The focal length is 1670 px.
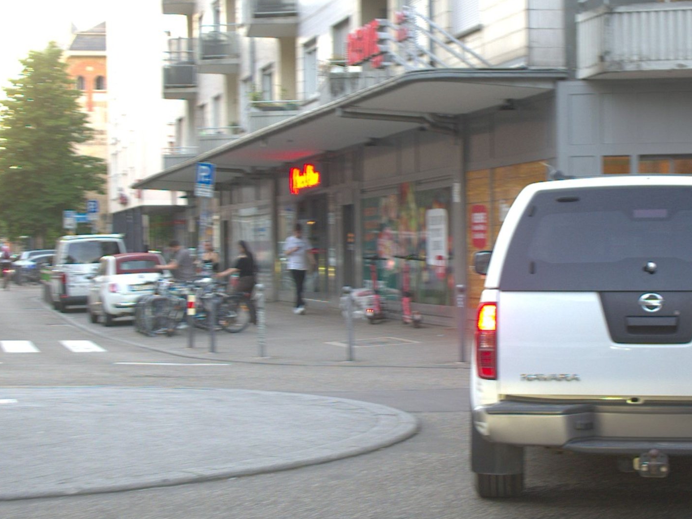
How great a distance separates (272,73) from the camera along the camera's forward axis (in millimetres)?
41966

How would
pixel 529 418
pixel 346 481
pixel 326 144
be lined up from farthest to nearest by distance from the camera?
pixel 326 144 > pixel 346 481 > pixel 529 418

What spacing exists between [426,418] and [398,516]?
4336mm

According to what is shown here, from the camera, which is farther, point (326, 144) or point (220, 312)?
point (326, 144)

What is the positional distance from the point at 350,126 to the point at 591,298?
22.1m

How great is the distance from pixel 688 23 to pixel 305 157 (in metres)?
18.2

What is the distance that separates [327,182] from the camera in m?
37.1

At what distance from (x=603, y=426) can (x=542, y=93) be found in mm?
15468

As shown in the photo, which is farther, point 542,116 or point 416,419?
point 542,116

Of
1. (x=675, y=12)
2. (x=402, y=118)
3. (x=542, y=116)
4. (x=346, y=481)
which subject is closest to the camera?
(x=346, y=481)

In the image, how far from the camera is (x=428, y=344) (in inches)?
917

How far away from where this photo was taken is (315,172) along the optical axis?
38.4m

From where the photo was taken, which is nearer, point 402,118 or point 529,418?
point 529,418

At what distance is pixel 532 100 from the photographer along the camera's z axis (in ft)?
78.6

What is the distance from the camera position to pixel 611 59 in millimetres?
21882

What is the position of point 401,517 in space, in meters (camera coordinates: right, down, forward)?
(0.29, 1.34, 8.75)

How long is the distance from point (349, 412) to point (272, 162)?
28.3 m

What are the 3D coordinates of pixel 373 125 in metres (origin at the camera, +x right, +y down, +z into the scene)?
(0.48, -2.32, 29.29)

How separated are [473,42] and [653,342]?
57.8 ft

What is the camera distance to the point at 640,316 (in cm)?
806

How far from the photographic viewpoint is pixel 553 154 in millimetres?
23187

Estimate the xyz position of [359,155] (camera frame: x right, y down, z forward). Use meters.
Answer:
(0.28, -2.14, 34.73)

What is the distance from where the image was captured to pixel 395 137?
31503mm
